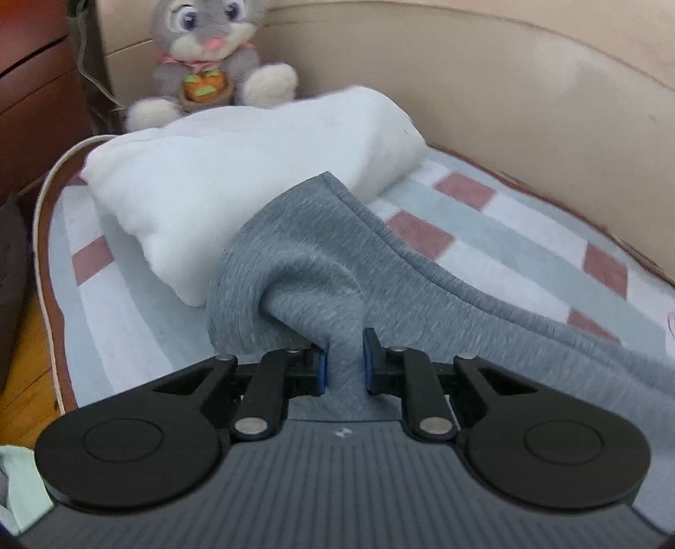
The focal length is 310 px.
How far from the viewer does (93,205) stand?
33.7 centimetres

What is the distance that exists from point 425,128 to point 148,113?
451 millimetres

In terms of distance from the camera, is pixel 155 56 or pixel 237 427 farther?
pixel 155 56

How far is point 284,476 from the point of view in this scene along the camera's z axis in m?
0.047

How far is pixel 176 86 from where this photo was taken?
0.386 meters

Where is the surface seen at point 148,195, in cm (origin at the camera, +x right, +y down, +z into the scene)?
(-15.9, -6.6, 21.5)

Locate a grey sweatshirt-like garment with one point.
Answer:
(321, 254)

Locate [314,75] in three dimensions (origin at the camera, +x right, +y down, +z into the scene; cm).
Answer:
(-5.5, -38.8, 51.7)

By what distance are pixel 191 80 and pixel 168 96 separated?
0.057 m

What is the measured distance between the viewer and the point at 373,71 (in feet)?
1.428

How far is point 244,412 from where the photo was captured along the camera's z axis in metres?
0.067

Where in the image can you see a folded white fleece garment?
[253, 169]

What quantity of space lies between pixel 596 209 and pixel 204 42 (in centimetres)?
60.5

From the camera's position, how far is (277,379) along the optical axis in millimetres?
84

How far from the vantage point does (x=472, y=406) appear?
76mm

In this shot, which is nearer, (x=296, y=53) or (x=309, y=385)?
(x=309, y=385)

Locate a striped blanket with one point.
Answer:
(485, 254)

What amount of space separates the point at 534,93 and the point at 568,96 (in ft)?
0.154

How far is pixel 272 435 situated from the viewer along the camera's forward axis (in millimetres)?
60

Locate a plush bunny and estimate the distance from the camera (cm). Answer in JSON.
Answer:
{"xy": [209, 55], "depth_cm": 36.2}

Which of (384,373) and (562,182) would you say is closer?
(384,373)
